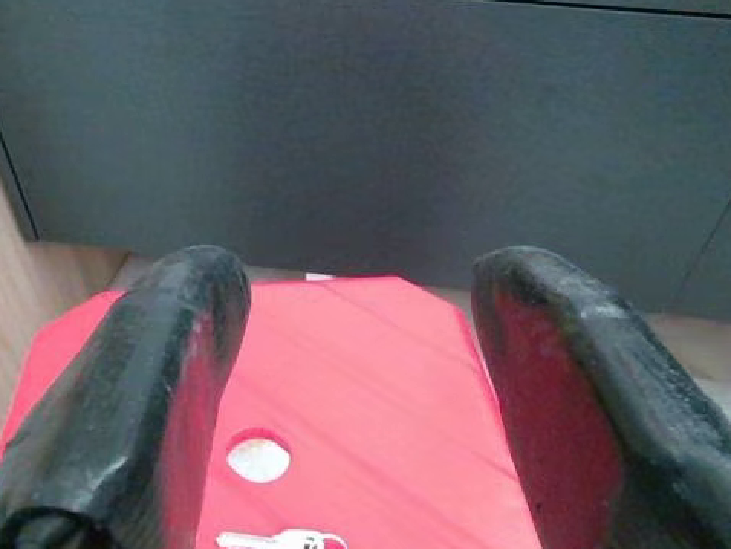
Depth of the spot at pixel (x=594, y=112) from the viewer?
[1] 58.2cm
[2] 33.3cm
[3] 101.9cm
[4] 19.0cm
[1] 58.2cm
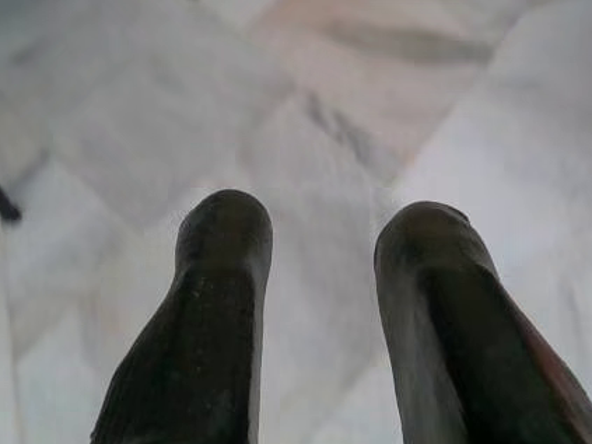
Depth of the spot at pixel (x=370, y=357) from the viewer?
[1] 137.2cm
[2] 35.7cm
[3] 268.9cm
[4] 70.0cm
[4] 70.0cm
